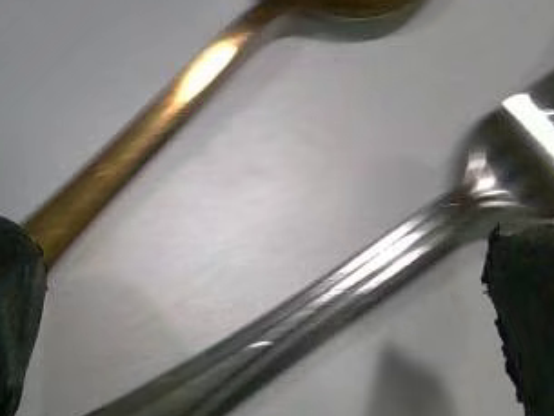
- Tell me the distance between the camera and the surface at (x=109, y=91). A rough figure will do. Reply in plain English.
- About 12 cm from the camera.
- Guess how far the surface at (x=164, y=113) is from the lens. A rough figure will do. Reply in plain English.
- 13 cm or so.
- I wonder if the surface at (x=257, y=349) is further away from the camera than the surface at (x=453, y=135). (yes/no)
- no
- I need to know which is nearer the camera, the surface at (x=275, y=336) or the surface at (x=9, y=413). Reply in plain English.
- That's the surface at (x=9, y=413).
- Looking at this photo, what's the depth of the surface at (x=435, y=189)? A rough figure will do. Reply in plain English.
- Depth: 13 cm.
